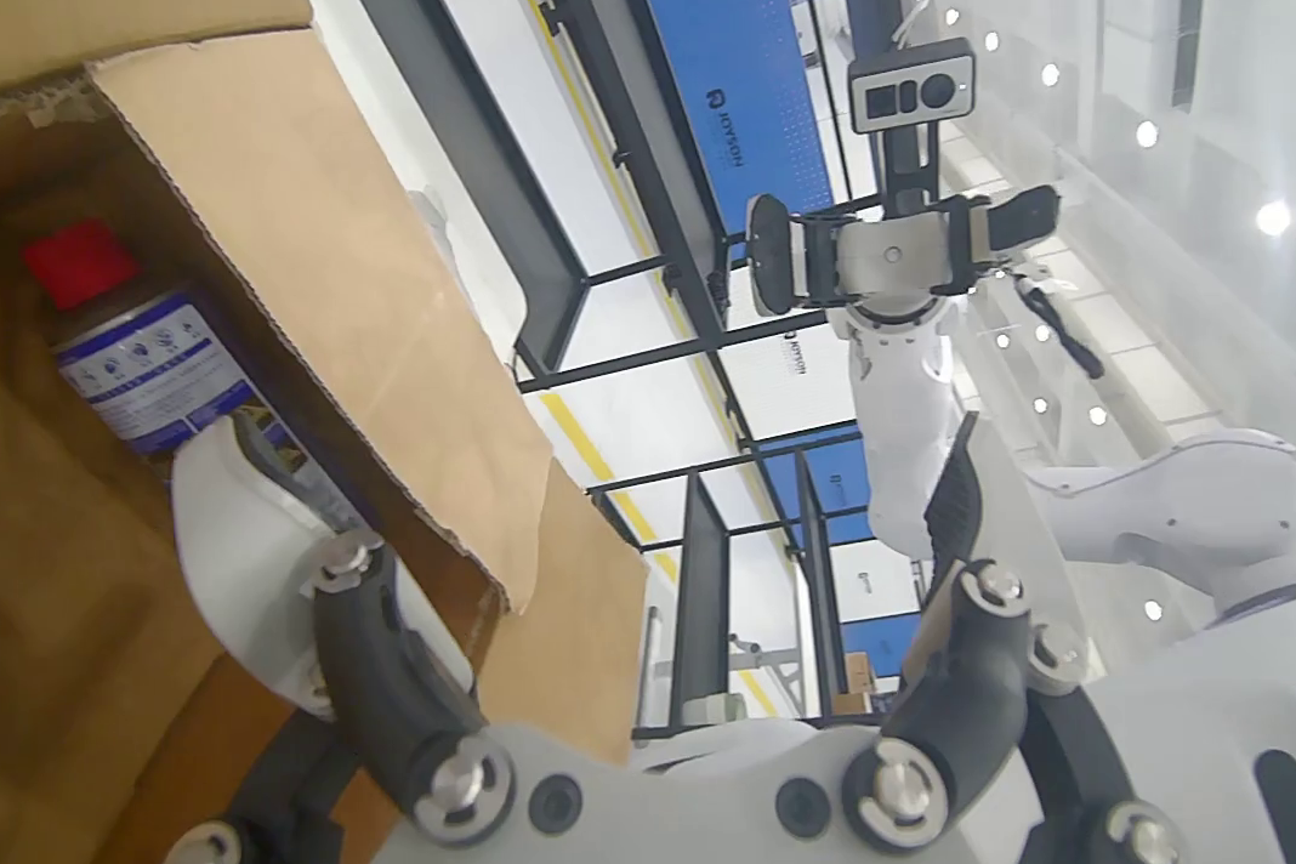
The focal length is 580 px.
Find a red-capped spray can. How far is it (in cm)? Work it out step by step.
Location: (136, 351)
Edge pixels: (121, 438), (231, 353)
Size in pixels = √((231 − 121)² + (438 − 353)²) = 139 px
Real size ≈ 5.8 cm
Depth = focal length × real size ÷ size in pixels = 580 × 5.8 ÷ 139 = 24.2 cm
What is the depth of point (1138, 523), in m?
0.455
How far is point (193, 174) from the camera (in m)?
0.149
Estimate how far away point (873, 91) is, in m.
0.313
